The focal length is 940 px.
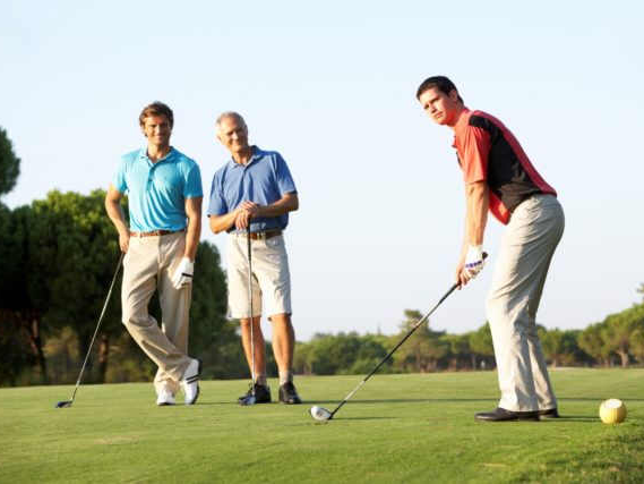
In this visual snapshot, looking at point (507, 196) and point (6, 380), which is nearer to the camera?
point (507, 196)

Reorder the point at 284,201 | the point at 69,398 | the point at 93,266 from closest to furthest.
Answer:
the point at 284,201, the point at 69,398, the point at 93,266

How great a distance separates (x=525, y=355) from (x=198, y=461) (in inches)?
102

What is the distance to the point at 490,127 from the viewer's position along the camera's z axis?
21.1ft

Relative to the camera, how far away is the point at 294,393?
28.6ft

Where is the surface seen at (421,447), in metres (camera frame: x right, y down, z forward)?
(0.55, 1.12, 5.11)

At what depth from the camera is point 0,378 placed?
39232mm

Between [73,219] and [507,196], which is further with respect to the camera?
[73,219]

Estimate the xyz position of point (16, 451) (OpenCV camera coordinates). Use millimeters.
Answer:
(-1832, 1255, 5620)

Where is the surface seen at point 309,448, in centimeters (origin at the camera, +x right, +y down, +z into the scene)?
(-7, 114, 516)

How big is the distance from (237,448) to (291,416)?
6.23 ft

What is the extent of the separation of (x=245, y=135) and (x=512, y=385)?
3811 mm

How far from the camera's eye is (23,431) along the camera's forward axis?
6763mm

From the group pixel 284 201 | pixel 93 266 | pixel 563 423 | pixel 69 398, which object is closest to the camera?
pixel 563 423

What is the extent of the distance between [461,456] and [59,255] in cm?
3559

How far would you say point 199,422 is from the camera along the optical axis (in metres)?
6.82

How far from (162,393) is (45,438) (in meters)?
2.68

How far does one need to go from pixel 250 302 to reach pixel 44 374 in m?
31.8

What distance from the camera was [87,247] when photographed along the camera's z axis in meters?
39.0

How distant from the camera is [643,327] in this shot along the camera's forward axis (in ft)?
229

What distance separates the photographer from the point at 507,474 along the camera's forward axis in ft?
14.8

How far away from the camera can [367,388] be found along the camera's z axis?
36.1 feet

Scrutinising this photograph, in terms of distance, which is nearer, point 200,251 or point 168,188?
point 168,188
